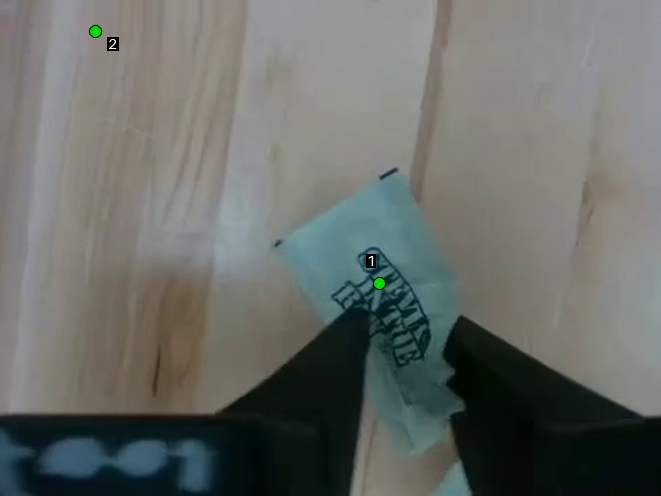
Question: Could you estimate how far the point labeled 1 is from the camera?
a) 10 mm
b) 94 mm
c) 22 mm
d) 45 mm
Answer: b)

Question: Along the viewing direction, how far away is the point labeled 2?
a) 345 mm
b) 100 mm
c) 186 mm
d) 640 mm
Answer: b)

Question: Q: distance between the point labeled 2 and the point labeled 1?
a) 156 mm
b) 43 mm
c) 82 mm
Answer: c)

